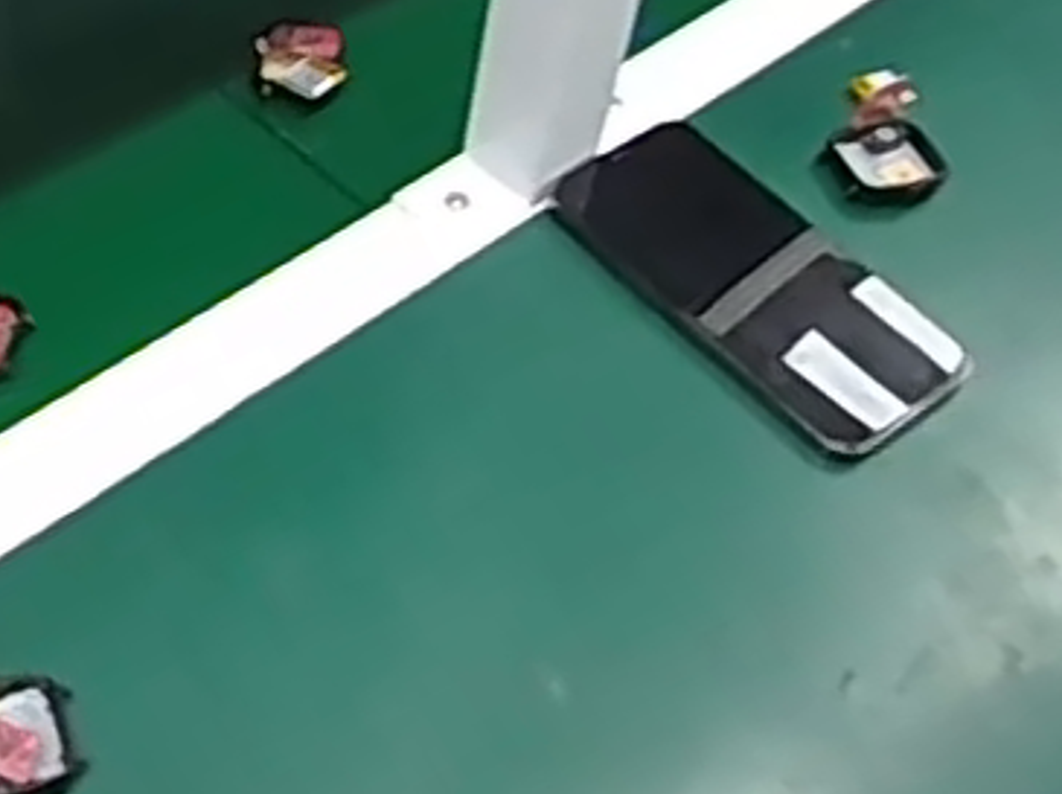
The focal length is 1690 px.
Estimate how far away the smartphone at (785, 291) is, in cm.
64.9
